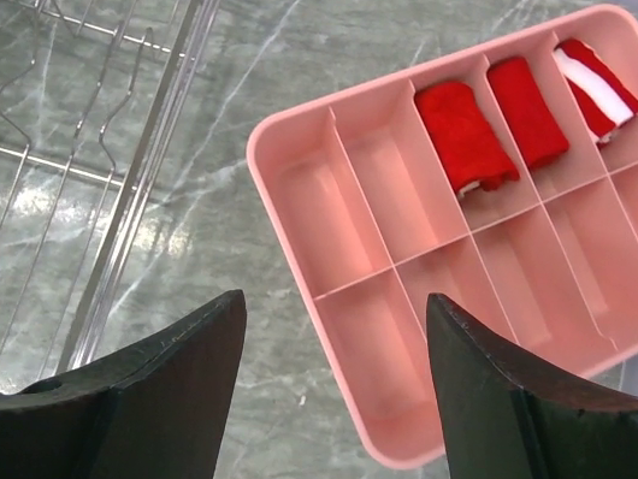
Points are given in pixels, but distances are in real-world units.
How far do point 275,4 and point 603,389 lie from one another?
0.409m

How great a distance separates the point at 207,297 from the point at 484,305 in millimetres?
208

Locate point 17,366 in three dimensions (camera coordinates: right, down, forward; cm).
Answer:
(-21.8, 9.2, 35.2)

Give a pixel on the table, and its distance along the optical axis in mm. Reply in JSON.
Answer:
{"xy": [281, 54], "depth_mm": 399}

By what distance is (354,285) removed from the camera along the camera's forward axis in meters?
0.368

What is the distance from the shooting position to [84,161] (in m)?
0.376

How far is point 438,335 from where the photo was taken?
125 mm

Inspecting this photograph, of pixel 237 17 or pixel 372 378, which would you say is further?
pixel 237 17

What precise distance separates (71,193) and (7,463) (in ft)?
1.174

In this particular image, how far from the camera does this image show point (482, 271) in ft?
1.052

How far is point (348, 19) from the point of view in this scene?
408mm

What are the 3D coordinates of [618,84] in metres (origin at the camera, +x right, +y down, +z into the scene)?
(0.230, -0.119, 0.348)

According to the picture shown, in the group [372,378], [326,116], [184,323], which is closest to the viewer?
[184,323]

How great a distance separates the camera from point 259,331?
368mm

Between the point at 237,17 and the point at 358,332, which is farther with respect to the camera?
the point at 237,17

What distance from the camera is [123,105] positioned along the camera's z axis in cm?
38.1

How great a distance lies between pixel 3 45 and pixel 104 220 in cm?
16.0

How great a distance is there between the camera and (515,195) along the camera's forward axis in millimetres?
346
